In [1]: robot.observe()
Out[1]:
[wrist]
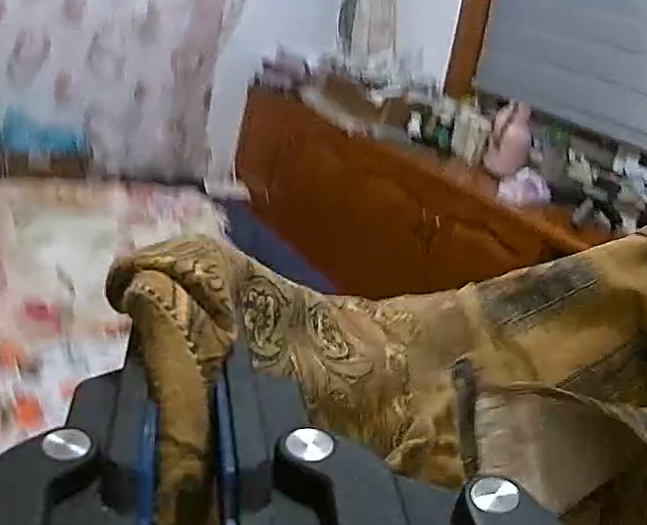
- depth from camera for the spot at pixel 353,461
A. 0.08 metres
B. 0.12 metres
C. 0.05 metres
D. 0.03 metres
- A. 0.08 metres
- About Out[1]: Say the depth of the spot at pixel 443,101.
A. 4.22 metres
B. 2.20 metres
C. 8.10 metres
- B. 2.20 metres
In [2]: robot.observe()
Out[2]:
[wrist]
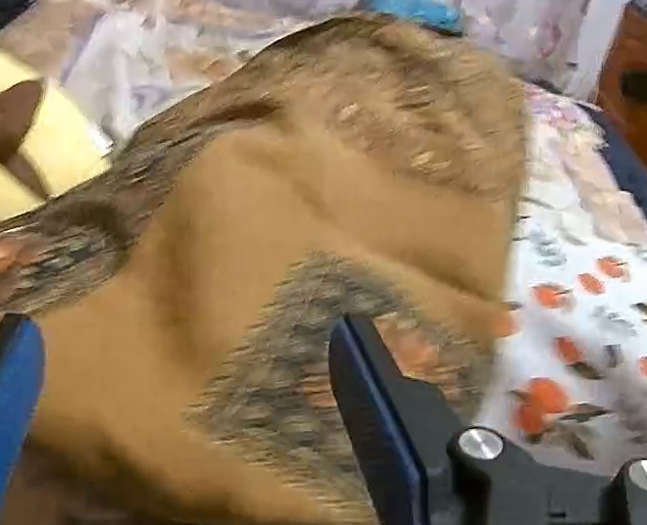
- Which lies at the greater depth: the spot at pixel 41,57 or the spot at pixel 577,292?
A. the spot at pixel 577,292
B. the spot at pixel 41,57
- B. the spot at pixel 41,57
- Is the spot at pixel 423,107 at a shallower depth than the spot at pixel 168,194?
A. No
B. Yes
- A. No
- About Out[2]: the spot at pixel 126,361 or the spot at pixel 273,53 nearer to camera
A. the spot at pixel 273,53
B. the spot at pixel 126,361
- B. the spot at pixel 126,361
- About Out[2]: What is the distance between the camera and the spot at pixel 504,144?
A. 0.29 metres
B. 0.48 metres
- A. 0.29 metres
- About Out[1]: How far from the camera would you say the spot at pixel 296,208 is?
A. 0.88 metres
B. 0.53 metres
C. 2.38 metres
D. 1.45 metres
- C. 2.38 metres
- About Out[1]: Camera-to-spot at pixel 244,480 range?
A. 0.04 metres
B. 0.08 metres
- B. 0.08 metres
